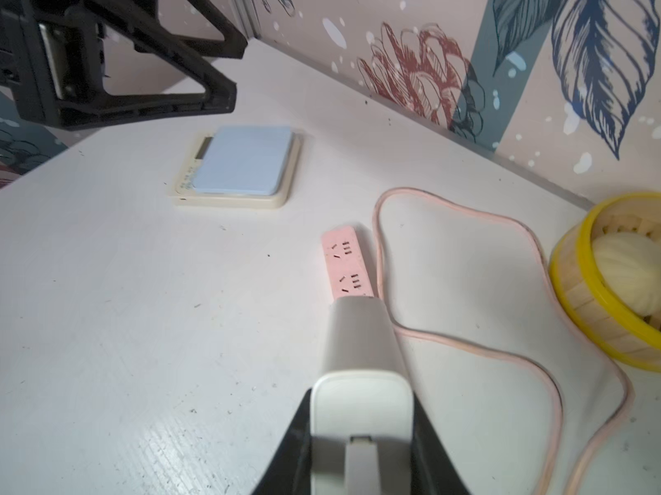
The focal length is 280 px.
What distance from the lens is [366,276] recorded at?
314 millimetres

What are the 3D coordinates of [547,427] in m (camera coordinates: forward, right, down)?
(0.244, 0.205, 0.158)

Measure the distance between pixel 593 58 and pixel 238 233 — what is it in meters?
0.482

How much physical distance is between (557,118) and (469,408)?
14.36 inches

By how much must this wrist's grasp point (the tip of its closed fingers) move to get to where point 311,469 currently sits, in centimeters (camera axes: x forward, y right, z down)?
(-2.6, -1.5, 0.1)

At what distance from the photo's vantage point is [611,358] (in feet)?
0.844

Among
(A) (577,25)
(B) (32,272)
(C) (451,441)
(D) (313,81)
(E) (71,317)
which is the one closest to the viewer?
(C) (451,441)

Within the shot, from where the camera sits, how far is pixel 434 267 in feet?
1.098

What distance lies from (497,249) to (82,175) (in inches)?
26.14

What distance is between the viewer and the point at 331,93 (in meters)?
0.525

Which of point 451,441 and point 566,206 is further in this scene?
point 566,206

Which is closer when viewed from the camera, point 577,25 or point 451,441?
point 451,441

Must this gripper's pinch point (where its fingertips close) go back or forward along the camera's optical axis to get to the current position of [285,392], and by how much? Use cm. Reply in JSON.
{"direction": "forward", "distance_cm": 20.4}

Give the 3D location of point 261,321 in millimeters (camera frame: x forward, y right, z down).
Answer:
(340, -80, 81)

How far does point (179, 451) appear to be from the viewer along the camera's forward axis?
11.52 inches

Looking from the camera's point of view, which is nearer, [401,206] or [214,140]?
[401,206]

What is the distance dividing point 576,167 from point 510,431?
0.339 metres

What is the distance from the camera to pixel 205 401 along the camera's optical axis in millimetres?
310

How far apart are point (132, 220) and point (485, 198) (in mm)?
518

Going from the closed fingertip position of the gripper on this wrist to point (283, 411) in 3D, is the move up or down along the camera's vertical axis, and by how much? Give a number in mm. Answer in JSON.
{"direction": "down", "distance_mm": 107}

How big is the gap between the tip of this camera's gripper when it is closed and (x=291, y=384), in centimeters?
22.9

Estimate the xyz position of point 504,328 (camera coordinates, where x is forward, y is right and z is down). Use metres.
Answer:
(0.289, 0.192, 0.084)

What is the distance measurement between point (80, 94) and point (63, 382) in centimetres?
34.7

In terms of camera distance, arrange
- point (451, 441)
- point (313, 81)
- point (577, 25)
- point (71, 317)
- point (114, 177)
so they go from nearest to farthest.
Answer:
point (451, 441), point (577, 25), point (71, 317), point (114, 177), point (313, 81)

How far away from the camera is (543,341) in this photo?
0.277 m

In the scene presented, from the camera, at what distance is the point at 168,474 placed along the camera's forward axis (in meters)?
0.285

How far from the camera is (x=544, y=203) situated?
0.350 meters
